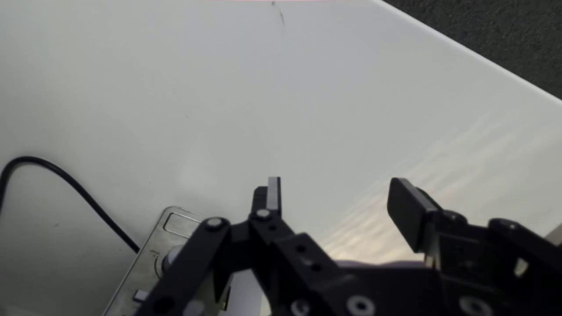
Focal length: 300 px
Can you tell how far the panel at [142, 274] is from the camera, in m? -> Roughly 0.253 metres.
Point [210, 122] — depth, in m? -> Its depth is about 0.303 metres.
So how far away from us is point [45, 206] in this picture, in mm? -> Roughly 360 millimetres from the viewpoint.
